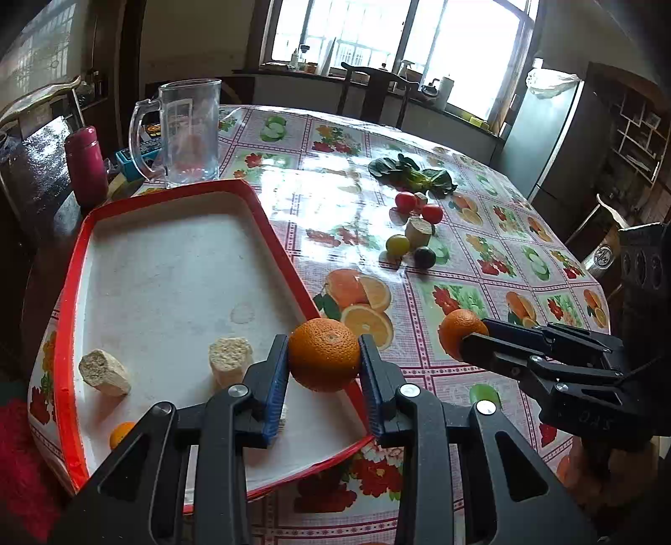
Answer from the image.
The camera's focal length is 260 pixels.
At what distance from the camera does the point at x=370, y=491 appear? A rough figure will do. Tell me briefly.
Roughly 13 cm.

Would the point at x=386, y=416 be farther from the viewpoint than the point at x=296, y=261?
no

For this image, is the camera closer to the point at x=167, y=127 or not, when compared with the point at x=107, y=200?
yes

